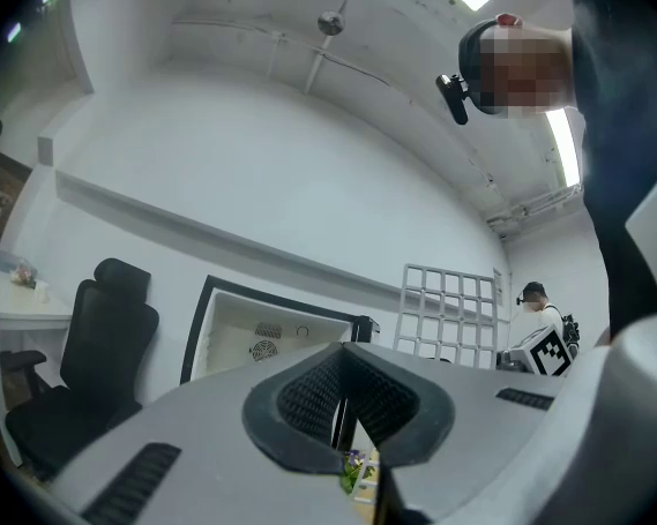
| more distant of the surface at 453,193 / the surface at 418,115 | the surface at 453,193 |
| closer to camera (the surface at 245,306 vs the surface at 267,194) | the surface at 245,306 |
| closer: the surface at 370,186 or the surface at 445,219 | the surface at 370,186 |
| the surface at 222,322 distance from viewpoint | 0.51m |
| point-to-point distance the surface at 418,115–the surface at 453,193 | 1.17m |
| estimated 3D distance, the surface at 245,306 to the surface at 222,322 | 0.20m |
